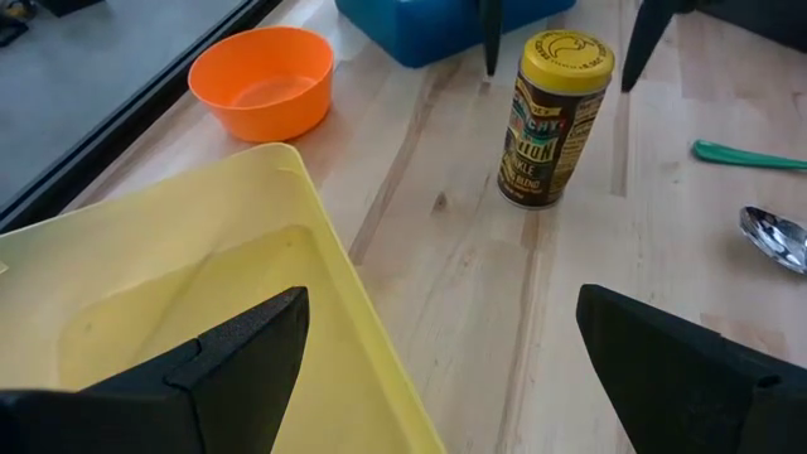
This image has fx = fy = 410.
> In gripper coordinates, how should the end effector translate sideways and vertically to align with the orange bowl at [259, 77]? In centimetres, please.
left 15.1 cm and up 6.1 cm
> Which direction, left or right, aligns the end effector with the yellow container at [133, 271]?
left
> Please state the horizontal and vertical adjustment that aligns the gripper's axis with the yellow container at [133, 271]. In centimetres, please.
left 18.8 cm and down 5.9 cm
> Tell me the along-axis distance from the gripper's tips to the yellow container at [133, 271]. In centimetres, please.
about 14.0 cm
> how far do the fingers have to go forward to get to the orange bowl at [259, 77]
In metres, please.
about 0.314 m
